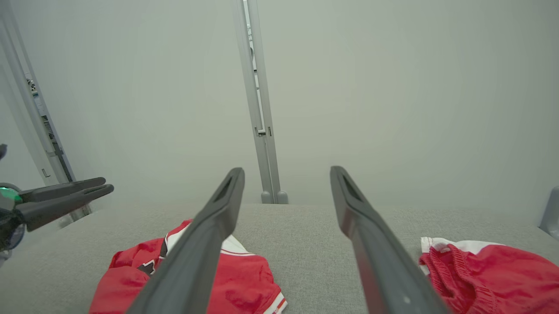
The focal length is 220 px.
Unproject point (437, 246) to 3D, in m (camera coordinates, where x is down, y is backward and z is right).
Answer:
(0.113, -0.266, 0.200)

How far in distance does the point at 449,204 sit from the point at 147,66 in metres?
1.212

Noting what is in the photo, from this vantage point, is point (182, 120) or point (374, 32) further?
point (182, 120)

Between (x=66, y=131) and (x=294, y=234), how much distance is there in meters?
1.254

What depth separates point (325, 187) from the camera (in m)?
0.809

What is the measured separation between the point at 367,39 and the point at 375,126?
266mm

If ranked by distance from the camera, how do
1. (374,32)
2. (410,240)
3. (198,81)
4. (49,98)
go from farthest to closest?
(49,98)
(198,81)
(374,32)
(410,240)

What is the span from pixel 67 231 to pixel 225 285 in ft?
1.753

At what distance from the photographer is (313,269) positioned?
1.026ft

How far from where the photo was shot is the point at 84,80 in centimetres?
89.5

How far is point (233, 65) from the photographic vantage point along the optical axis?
749mm

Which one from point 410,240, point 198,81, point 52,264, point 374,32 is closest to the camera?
point 410,240

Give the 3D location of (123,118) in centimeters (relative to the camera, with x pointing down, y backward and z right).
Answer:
(-16.5, -91.1, -66.9)

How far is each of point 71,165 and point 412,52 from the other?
1.567 meters

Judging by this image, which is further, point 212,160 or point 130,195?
point 130,195

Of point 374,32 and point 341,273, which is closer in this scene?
point 341,273

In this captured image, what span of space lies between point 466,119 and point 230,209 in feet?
2.688

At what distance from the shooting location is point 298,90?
72.3 centimetres

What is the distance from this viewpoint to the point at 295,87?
0.722 m

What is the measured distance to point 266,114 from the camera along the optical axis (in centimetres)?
77.4

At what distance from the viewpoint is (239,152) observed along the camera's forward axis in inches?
33.25

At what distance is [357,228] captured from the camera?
78 millimetres

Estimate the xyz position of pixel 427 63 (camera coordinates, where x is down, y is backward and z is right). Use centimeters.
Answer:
(-27.5, -61.8, 43.4)
